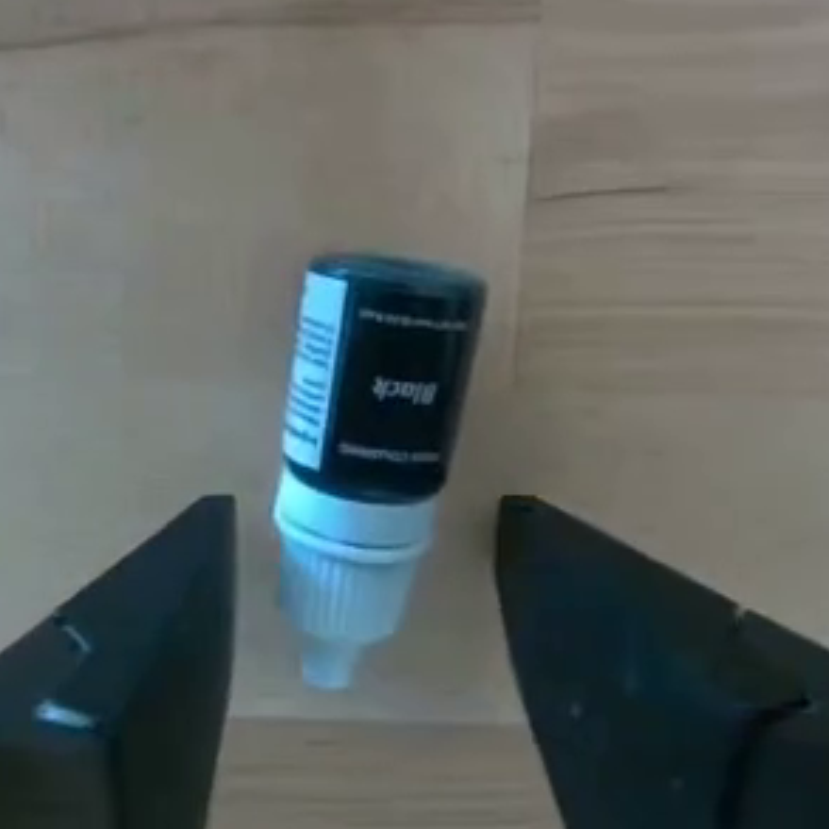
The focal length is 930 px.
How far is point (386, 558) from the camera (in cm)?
10.0
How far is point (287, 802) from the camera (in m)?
0.123
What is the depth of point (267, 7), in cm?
10.2
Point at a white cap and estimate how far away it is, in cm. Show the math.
Location: (355, 544)
Endpoints: (280, 572), (405, 599)
Span in pixels = √((405 - 280)² + (599 - 572)²) = 128 px
Actual span ≈ 1.4 cm
Depth = focal length × actual span / span in pixels = 930 × 1.4 / 128 = 10.2 cm
